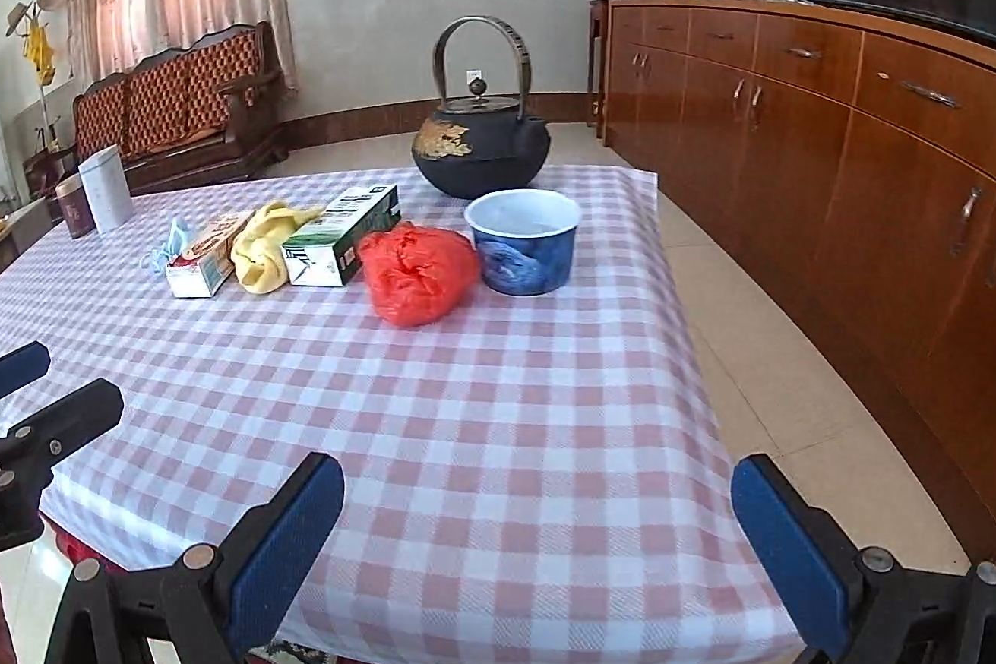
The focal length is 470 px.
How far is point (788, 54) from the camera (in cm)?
85.5
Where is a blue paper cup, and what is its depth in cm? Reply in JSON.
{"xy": [541, 259], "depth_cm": 30.7}
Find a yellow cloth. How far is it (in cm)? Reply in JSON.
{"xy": [258, 262], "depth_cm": 32.4}
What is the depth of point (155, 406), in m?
0.231
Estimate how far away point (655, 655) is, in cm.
14.9
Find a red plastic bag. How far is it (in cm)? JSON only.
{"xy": [418, 273], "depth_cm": 28.7}
